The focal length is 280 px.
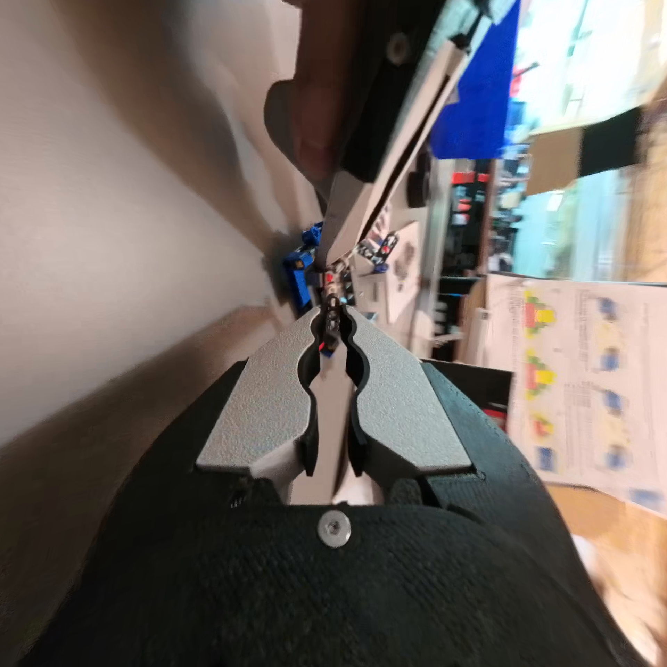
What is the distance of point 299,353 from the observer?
0.322ft

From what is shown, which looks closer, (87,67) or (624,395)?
(87,67)

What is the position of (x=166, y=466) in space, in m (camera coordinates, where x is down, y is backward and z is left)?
(0.030, -0.063, 0.038)

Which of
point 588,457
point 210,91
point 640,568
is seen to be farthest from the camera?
point 640,568

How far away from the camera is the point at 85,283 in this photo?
0.09m

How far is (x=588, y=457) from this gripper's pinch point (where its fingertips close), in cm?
45.4

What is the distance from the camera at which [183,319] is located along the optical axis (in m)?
0.12

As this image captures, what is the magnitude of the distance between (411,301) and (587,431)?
0.30 metres

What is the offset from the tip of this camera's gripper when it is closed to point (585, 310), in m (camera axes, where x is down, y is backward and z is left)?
(-0.019, -0.251, -0.364)

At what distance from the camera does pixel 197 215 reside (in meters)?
0.12

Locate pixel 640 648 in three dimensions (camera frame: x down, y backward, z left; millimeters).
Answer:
(4419, -3927, -4302)

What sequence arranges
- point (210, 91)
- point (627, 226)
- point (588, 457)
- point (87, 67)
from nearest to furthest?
1. point (87, 67)
2. point (210, 91)
3. point (588, 457)
4. point (627, 226)

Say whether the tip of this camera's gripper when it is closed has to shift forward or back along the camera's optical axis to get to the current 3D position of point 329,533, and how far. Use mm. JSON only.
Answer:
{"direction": "back", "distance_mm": 100}

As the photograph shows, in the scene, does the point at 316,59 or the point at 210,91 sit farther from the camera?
the point at 210,91

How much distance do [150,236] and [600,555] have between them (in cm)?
768.6

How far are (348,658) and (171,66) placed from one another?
16.3cm

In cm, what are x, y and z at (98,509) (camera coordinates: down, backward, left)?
(6.0, -9.6, 8.1)

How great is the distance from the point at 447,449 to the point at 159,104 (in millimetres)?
142

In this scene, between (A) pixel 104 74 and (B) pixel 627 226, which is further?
(B) pixel 627 226

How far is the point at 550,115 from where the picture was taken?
439.8 centimetres

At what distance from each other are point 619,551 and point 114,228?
7.33 m

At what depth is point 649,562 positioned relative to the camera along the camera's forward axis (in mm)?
4042

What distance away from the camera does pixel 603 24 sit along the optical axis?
12.755 feet

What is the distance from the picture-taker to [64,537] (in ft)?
0.29

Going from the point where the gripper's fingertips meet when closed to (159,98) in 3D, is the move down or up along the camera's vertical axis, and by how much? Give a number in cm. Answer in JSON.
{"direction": "up", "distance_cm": 6.8}

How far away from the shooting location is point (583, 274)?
4.92 m

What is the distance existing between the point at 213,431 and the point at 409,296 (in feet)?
1.23
